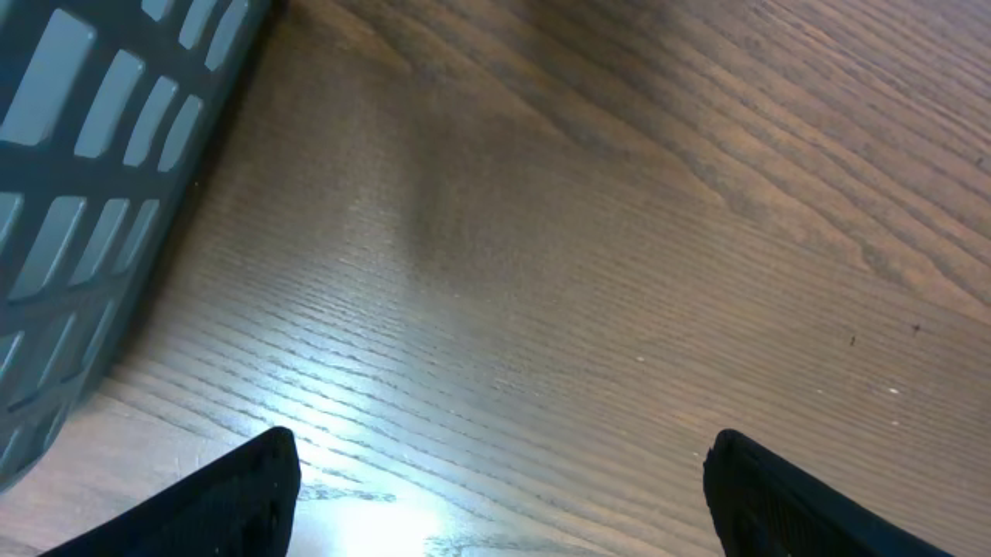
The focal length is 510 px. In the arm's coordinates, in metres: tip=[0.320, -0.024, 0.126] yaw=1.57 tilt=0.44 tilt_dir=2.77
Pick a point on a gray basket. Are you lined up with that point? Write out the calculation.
Gray basket: at (118, 67)
Where the gripper would land: (446, 336)
Gap right in the picture ≈ -0.081 m
Gap up in the picture ≈ 0.080 m
Picture right, in the arm's axes = (cos(yaw), sin(yaw)) = (cos(1.57), sin(1.57)) = (0.001, 1.000)
Picture up, in the arm's axes = (-sin(yaw), cos(yaw)) = (-1.000, 0.001)
Move = gap right × picture right + gap up × picture up = -0.081 × (0.001, 1.000) + 0.080 × (-1.000, 0.001) = (-0.080, -0.081) m
Target = tip + move = (0.320, -0.024) + (-0.080, -0.081) = (0.240, -0.105) m
Length of the move = √((-0.080)² + (-0.081)²) = 0.114 m
Lined up (within 0.02 m)? 0.114 ≥ 0.02, so no
